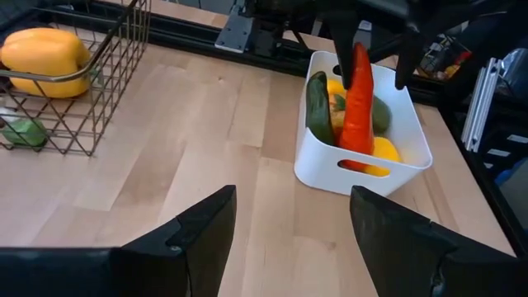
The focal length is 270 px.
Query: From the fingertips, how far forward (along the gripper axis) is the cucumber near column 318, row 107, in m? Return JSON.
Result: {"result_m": 0.206}
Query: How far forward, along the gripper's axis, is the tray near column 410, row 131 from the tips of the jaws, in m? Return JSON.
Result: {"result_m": 0.222}
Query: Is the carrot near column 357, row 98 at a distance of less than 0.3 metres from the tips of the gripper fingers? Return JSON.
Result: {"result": true}
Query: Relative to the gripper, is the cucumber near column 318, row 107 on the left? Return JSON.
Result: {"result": false}
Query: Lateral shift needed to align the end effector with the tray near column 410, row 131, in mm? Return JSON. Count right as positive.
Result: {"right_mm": 167}
